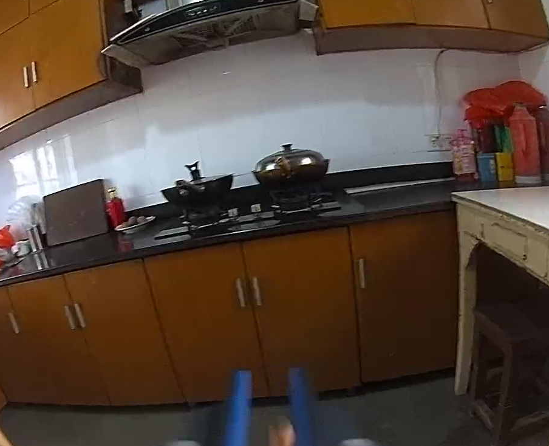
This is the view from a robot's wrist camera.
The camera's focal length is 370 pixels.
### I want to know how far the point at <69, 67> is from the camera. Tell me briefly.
1.40 m.

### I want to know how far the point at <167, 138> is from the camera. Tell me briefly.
1.81 m.

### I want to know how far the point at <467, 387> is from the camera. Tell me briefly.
1.24 m.

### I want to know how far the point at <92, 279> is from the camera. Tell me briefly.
1.35 m.

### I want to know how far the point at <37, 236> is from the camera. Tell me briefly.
1.84 m.

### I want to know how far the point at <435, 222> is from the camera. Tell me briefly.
1.25 m.

